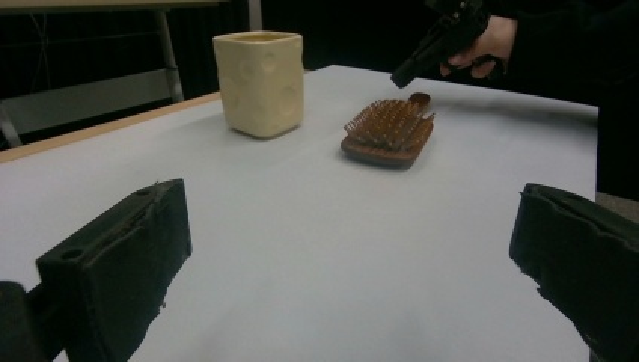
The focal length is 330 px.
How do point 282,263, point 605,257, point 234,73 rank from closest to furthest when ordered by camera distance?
point 605,257, point 282,263, point 234,73

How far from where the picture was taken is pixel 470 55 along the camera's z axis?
43.2cm

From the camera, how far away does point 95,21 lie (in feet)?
5.424

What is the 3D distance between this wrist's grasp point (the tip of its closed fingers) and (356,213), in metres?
0.158

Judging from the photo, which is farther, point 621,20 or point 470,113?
point 470,113

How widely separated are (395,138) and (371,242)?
0.136 metres

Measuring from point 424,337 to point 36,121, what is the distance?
5.987 feet

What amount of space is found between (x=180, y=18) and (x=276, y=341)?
227.8 cm

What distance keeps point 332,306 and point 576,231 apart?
0.144m

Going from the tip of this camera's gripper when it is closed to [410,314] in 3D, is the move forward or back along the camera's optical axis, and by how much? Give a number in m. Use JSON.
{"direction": "forward", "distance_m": 0.072}

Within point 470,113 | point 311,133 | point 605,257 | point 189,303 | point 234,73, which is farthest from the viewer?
point 470,113

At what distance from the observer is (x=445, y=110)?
487 mm

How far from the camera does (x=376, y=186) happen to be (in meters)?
0.305

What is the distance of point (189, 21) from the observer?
2.042 m

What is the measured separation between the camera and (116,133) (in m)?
0.414

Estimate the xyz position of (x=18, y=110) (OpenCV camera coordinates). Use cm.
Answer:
(-125.4, -29.4, 135.5)

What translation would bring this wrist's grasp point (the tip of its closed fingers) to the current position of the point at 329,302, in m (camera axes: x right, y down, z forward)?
(-0.004, 0.064, 0.079)

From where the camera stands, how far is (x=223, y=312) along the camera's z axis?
18.6 centimetres

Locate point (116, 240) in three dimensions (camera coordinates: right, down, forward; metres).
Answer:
(-0.039, 0.011, 0.062)

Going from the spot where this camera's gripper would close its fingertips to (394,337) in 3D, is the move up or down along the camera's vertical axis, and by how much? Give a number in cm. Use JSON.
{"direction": "down", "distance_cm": 7.5}

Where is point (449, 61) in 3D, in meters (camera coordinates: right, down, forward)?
(0.174, -0.160, 0.434)

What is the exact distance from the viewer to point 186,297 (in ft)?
0.637

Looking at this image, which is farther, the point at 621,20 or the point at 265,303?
the point at 621,20

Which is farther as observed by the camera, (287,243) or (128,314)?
(287,243)

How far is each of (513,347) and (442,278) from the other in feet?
0.171

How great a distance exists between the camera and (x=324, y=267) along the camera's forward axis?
21.6 cm

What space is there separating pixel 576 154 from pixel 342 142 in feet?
0.873
